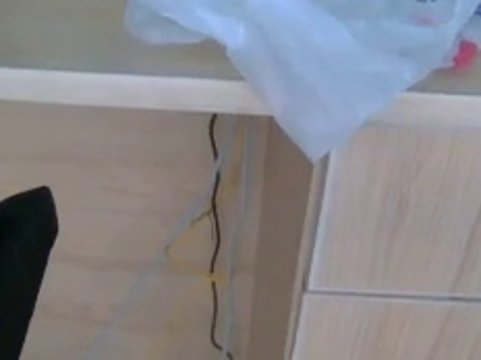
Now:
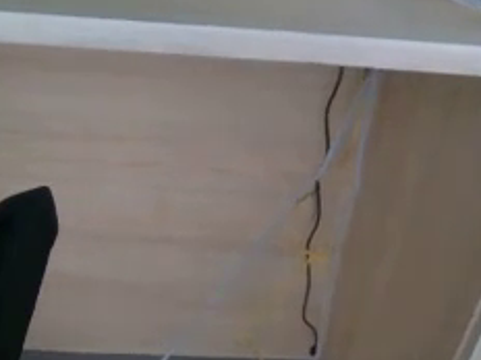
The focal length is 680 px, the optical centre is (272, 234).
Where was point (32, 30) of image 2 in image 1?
out of view
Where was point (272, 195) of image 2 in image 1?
[171, 215]
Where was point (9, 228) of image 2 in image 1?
on the gripper
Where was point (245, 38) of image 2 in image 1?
out of view
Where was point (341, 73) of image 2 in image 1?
hidden
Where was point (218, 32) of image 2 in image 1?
out of view
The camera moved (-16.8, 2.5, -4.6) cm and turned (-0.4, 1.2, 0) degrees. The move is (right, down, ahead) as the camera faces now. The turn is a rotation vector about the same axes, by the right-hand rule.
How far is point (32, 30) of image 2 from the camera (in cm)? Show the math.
Same point in image 1: out of view, so can't triangulate
Depth ≈ 35.3 cm
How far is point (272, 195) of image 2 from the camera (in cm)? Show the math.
Same point in image 1: (171, 215)
Lens distortion: small
With the camera's turn undone = (171, 215) rotated by (0.4, -1.2, 0) degrees = (156, 210)
Parallax in x = 156 - 272 = -116 px
Pixels from centre = 156 - 272 = -116 px
Depth = (focal length · move right - pixels from centre · move ahead) / parallax = (680 · (-16.8) - (-116) · (-4.6)) / (-116) = (-11424 - 533.6) / (-116) = -11957.6 / (-116) = 103.1 cm
